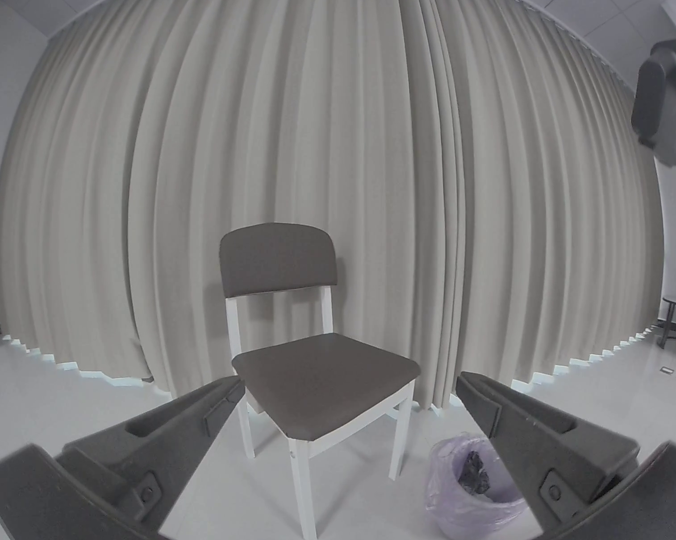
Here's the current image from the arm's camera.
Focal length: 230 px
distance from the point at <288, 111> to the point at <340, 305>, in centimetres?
85.3
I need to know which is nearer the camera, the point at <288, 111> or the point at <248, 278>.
point at <248, 278>
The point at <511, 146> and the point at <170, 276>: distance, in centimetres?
168.6
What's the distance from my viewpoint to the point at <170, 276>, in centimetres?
83.9
